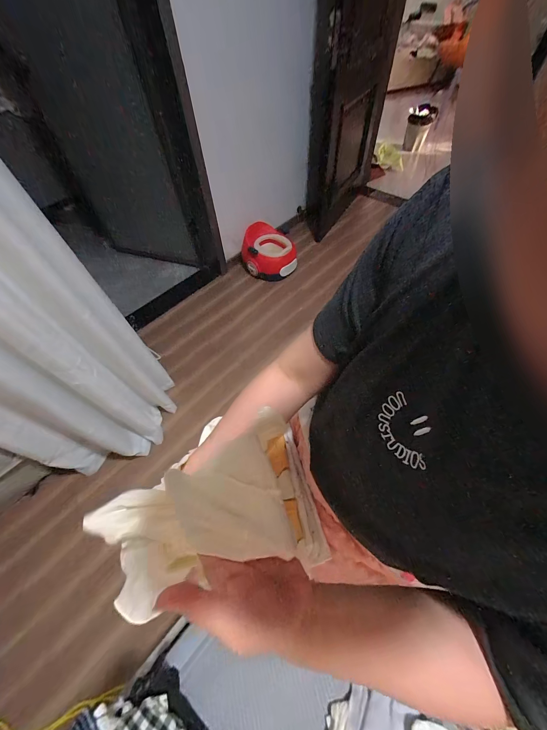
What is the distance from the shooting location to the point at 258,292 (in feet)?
5.820

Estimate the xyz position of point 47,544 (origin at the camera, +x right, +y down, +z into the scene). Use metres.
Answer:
(-0.845, 0.672, 1.026)

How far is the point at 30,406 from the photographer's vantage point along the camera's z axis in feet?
2.573

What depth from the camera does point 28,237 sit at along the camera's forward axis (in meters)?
0.617

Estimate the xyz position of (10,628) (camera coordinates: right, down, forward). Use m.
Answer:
(-0.843, 0.845, 0.881)

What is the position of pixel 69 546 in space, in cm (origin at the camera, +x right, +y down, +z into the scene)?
(-75.8, 67.3, 101.9)

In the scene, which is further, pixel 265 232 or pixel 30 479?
pixel 265 232

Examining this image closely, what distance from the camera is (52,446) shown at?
3.057ft

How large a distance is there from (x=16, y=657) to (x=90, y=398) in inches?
31.62

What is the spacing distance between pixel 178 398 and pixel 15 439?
569 mm

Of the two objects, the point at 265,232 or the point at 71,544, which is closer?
the point at 71,544

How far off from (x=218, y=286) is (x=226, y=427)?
1.451 meters

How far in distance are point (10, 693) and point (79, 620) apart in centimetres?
20.0

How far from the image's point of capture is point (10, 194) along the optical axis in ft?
1.901

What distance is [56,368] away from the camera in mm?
718

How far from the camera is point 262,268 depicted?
1.624 meters

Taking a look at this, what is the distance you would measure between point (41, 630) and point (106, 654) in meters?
0.232

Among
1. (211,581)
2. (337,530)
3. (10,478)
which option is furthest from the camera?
(10,478)

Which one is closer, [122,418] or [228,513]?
[228,513]

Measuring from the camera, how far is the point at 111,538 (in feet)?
1.211

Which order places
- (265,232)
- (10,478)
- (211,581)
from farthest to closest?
(265,232) > (10,478) > (211,581)

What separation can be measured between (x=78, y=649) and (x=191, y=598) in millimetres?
1110

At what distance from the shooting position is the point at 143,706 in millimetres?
368
